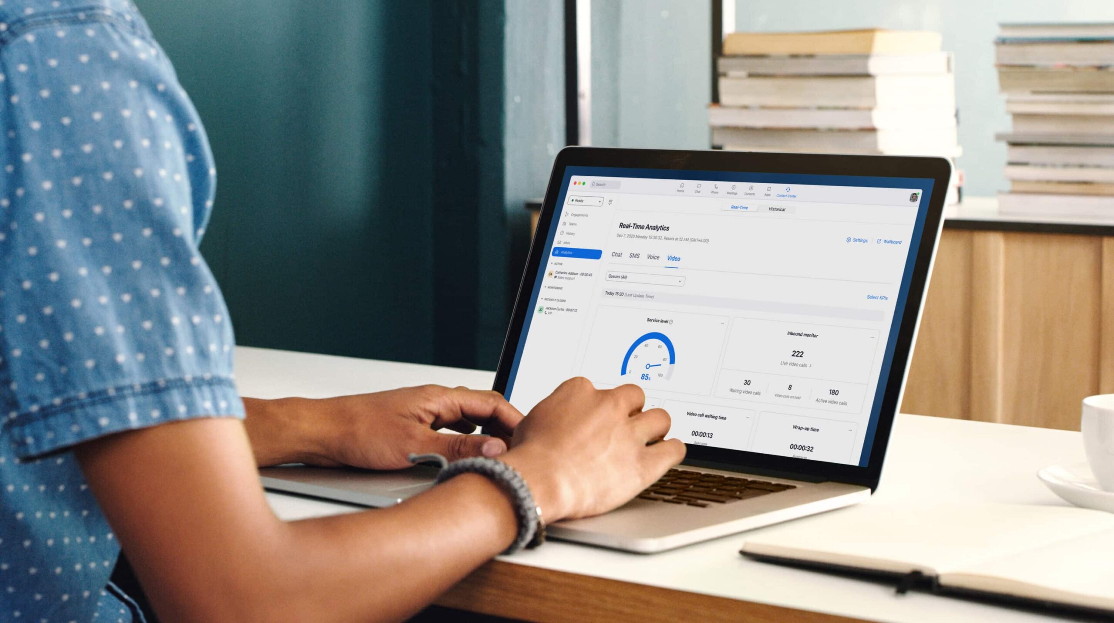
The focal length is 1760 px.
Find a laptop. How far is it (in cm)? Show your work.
Position in the image: (717, 325)
Opposite edges: (272, 487), (935, 242)
Size in pixels = √((935 − 272)² + (487 − 242)²) = 707 px
True size ≈ 45.9 cm
Depth = focal length × true size ÷ size in pixels = 1760 × 45.9 ÷ 707 = 114.3 cm
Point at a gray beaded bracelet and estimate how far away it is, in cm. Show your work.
Position in the image: (507, 484)
Opposite edges: (411, 454), (545, 530)
Size in pixels = √((545 − 411)² + (530 − 454)²) = 154 px
True size ≈ 8.5 cm
Depth = focal length × true size ÷ size in pixels = 1760 × 8.5 ÷ 154 = 97.1 cm
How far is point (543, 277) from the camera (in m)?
1.228
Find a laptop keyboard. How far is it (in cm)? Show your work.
Position in the image: (706, 488)
Opposite edges: (639, 494), (796, 487)
Size in pixels = √((796 − 639)² + (494 − 487)²) = 157 px
True size ≈ 9.6 cm
Depth = focal length × true size ÷ size in pixels = 1760 × 9.6 ÷ 157 = 107.6 cm
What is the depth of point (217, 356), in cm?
87.0
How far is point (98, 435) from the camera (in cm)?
84.6
